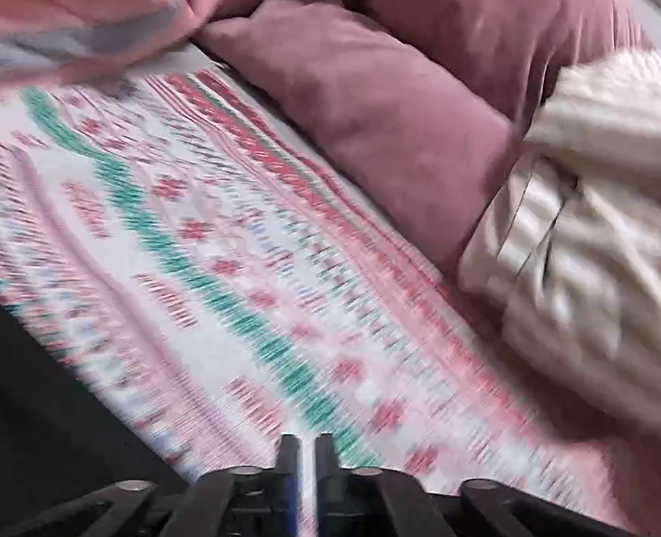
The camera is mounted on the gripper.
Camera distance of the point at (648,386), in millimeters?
253 millimeters, roughly.
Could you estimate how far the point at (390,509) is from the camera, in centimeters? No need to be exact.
Estimated at 8 centimeters.
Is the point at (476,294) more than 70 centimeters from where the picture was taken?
Nope.
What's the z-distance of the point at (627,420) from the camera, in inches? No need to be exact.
It's about 11 inches away.
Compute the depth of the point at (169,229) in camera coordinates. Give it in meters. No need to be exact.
0.26 meters from the camera.
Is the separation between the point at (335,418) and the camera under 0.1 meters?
Nope.
